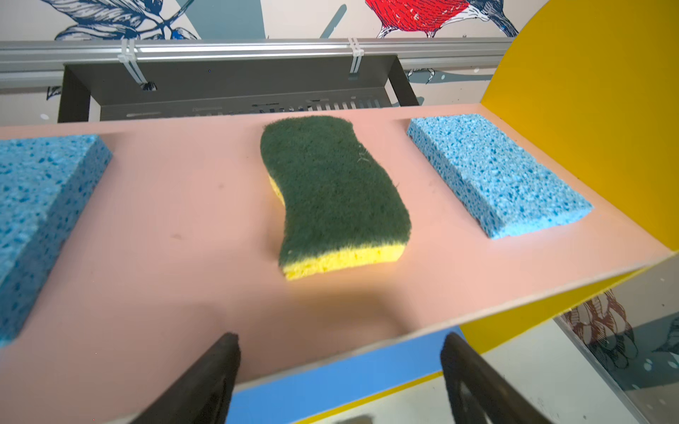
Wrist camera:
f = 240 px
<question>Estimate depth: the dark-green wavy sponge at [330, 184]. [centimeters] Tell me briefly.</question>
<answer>Approximately 13.2 centimeters.</answer>
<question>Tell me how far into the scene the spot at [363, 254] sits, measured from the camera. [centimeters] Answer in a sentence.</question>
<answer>That's 11.9 centimeters.</answer>
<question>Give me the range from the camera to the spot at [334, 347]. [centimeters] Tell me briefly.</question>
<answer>10.3 centimeters or so.</answer>
